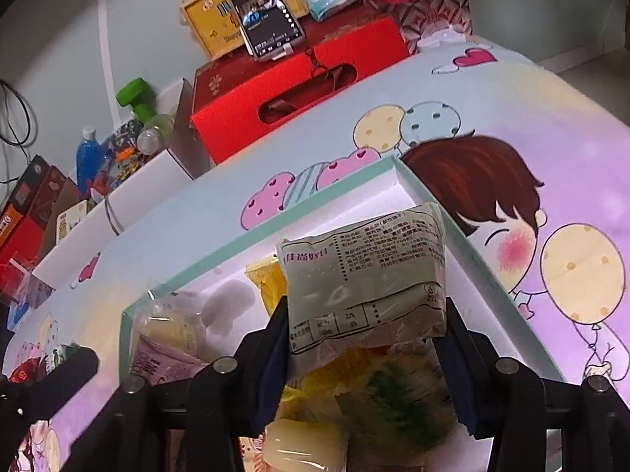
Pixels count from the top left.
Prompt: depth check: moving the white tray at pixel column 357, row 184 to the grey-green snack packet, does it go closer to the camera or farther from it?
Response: closer

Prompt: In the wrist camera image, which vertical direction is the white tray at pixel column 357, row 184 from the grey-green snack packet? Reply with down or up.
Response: up

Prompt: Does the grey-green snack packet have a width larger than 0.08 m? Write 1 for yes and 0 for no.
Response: 0

